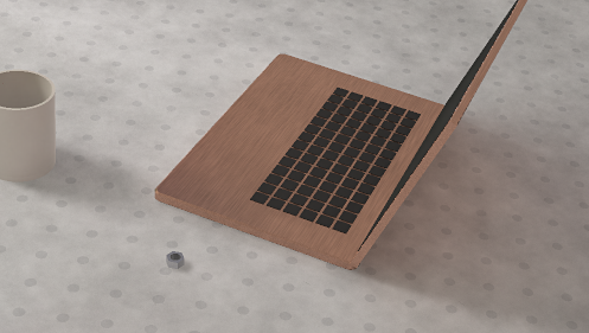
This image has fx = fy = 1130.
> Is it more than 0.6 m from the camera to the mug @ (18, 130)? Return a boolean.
True
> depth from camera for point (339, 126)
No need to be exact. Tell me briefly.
About 1.3 m from the camera.
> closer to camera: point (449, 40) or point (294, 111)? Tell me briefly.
point (294, 111)
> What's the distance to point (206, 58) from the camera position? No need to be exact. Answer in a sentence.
The camera is 1.5 m from point (206, 58).
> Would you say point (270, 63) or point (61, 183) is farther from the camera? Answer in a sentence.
I'd go with point (270, 63).
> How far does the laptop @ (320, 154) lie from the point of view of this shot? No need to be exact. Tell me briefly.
Approximately 1.3 m.
